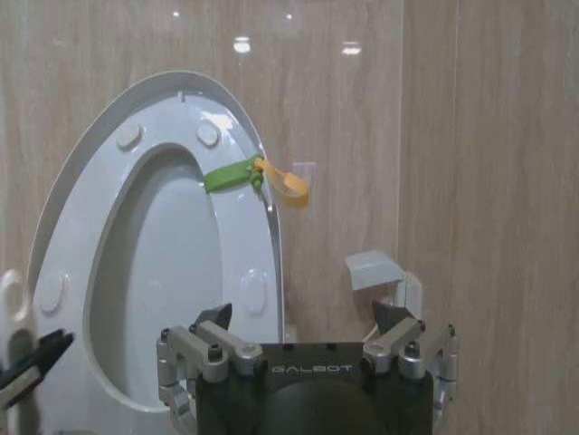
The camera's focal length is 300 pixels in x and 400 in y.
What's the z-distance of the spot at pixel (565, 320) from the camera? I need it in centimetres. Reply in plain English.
Looks like 28.2 centimeters.
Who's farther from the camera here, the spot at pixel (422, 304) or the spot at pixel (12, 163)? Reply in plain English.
My answer is the spot at pixel (12, 163).
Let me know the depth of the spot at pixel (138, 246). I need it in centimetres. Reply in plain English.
About 48.5 centimeters from the camera.
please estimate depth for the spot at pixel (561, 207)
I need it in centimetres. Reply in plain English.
Close to 29.0 centimeters.
